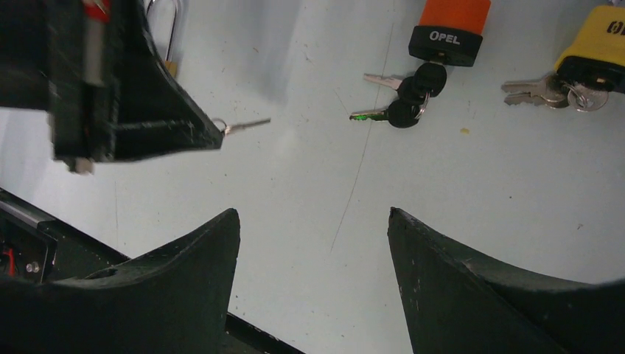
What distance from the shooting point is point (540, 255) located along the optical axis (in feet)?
0.700

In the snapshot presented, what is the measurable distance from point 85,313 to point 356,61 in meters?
0.247

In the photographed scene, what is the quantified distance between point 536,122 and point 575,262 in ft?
0.313

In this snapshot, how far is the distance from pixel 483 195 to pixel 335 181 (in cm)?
11.1

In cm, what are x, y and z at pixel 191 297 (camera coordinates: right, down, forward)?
(-3.5, 3.4, 8.9)

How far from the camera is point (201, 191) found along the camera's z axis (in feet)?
1.020

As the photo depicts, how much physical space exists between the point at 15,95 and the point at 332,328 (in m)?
0.253

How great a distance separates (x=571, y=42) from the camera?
206 mm

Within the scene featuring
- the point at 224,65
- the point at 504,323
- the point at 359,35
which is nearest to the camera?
the point at 504,323

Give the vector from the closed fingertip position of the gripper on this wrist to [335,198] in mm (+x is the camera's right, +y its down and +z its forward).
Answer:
(18, 0, 114)

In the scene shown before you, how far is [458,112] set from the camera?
23.0 cm

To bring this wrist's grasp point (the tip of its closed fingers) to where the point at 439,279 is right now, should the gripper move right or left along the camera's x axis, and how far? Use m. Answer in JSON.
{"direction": "right", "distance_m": 0.035}

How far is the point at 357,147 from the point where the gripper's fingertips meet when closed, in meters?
0.120

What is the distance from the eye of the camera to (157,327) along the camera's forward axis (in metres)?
0.070

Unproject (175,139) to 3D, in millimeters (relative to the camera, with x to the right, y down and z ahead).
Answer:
(-93, -26, 210)

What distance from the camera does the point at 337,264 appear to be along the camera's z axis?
26.3cm

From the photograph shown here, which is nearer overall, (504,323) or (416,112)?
(504,323)

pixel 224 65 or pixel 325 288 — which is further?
pixel 224 65

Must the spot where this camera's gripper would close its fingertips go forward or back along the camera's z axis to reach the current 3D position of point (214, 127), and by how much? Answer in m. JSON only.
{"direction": "forward", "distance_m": 0.078}

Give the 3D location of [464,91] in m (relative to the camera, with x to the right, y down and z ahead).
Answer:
(0.108, -0.063, 0.229)

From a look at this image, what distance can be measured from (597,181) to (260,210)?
24.8 cm

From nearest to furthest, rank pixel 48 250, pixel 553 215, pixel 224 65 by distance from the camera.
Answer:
pixel 553 215 → pixel 224 65 → pixel 48 250

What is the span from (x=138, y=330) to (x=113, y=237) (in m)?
0.349

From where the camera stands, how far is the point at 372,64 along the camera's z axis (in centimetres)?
25.2

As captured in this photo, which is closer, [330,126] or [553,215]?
[553,215]

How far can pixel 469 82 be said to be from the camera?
0.746ft

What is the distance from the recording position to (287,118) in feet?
0.912
